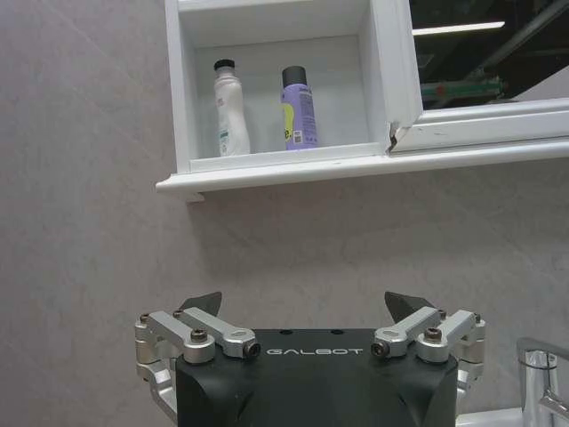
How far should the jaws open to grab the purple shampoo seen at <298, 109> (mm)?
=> 42 millimetres
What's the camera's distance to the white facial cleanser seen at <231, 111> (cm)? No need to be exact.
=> 49 centimetres
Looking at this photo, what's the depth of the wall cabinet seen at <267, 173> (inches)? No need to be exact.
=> 17 inches
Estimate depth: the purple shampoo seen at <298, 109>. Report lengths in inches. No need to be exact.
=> 19 inches
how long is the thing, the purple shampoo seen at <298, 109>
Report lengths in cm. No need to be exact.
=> 12 centimetres
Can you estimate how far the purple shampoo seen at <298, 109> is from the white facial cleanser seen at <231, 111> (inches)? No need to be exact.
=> 4 inches
